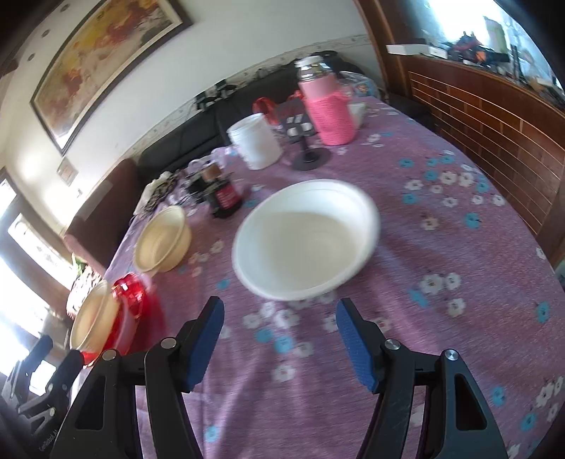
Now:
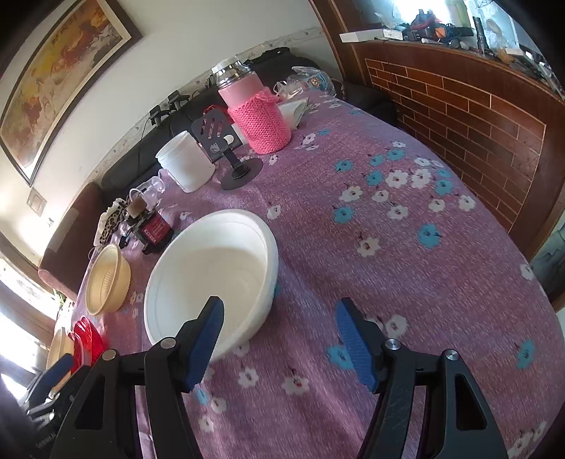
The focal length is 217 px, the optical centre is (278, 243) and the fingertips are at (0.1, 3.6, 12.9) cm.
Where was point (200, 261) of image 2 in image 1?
[288, 222]
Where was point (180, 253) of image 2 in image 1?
[269, 214]
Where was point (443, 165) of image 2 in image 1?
[481, 173]
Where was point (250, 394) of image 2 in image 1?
[337, 336]
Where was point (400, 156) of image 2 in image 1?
[451, 161]
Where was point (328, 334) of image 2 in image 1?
[405, 282]
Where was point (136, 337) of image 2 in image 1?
[199, 293]
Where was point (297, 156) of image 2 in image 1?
[365, 150]
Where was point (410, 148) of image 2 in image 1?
[458, 156]
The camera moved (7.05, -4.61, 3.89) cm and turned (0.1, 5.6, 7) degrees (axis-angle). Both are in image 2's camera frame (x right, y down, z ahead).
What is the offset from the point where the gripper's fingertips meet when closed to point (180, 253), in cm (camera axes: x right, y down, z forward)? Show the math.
Match in image 1: (269, 214)
Lens distortion: too large to triangulate
Depth by eye: about 22.3 cm
Right of the camera: about -10.9 cm
Down from the camera: about 1.0 cm
From the fingertips = (right, down, depth) - fingertips = (-10.9, 1.0, 22.3) - (0.1, 3.6, 12.9) = (-11.0, -2.6, 9.4) cm
Would the fingertips close on that exact spot? no
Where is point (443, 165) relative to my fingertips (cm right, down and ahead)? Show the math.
Match in image 1: (481, 173)
Lens distortion: too large to triangulate
Depth by eye: about 18.4 cm
Right of the camera: about 18.9 cm
Down from the camera: about -9.0 cm
From the fingertips = (right, down, depth) - fingertips = (18.9, -9.0, 18.4) - (0.1, 3.6, 12.9) = (18.8, -12.6, 5.5) cm
Would the fingertips close on that exact spot? no
